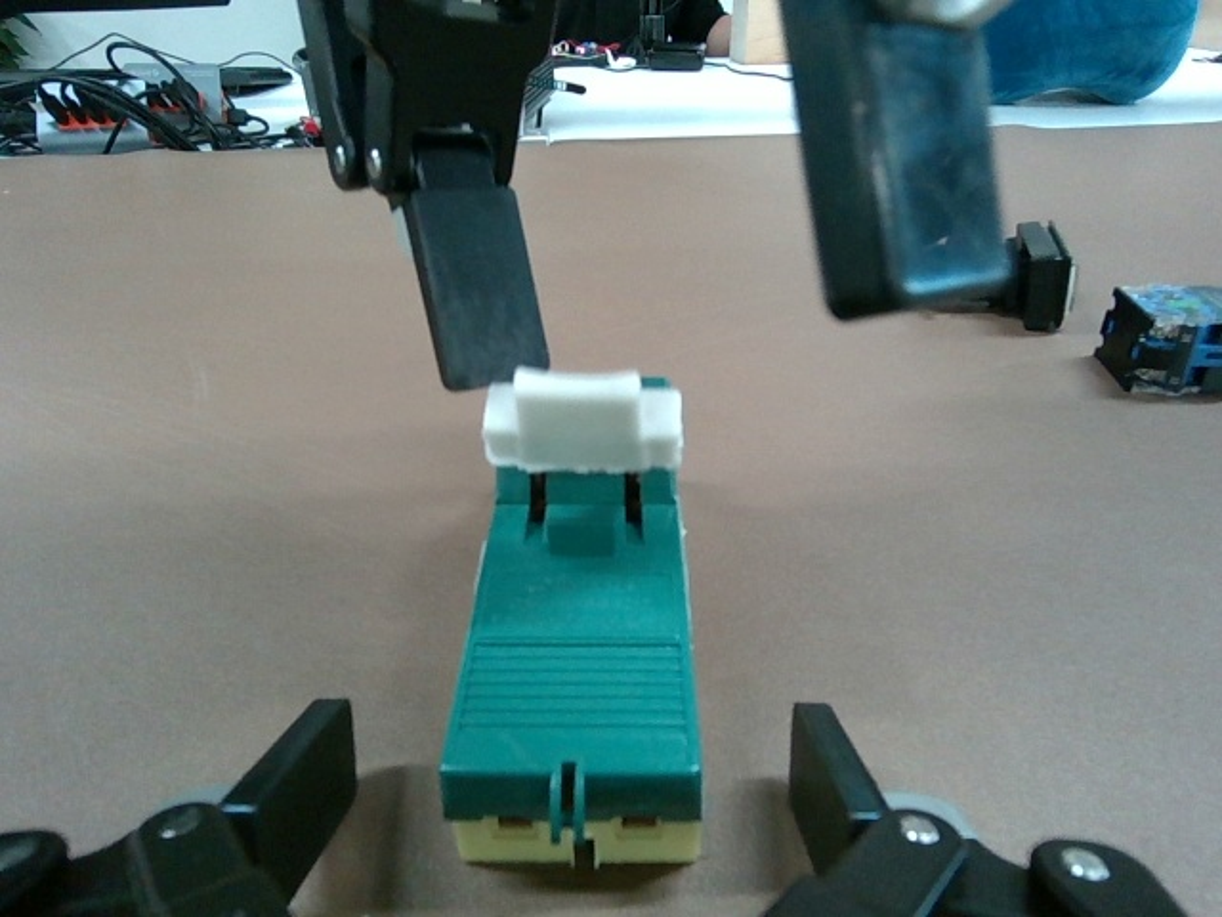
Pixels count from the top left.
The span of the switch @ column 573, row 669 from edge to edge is 42 millimeters.
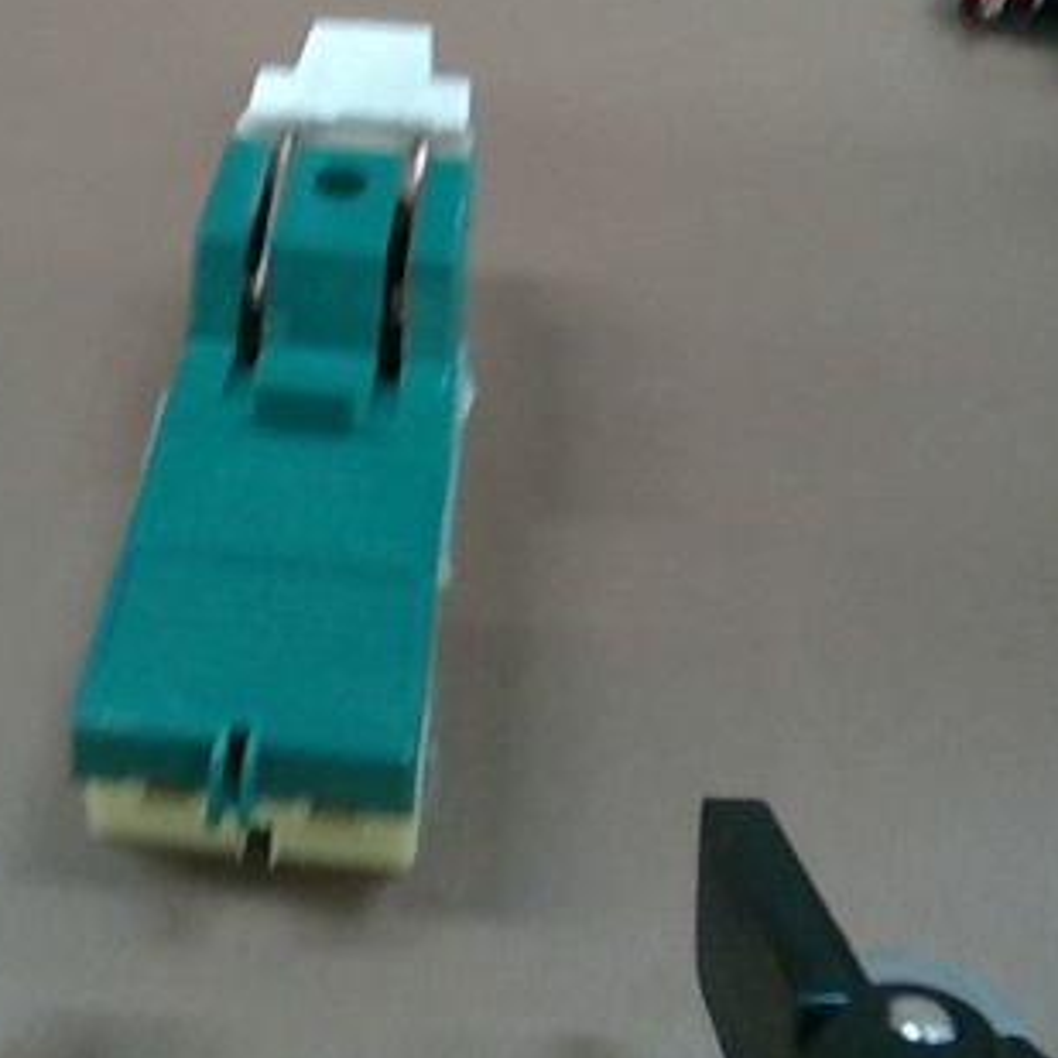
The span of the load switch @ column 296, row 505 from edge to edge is 44 millimeters.
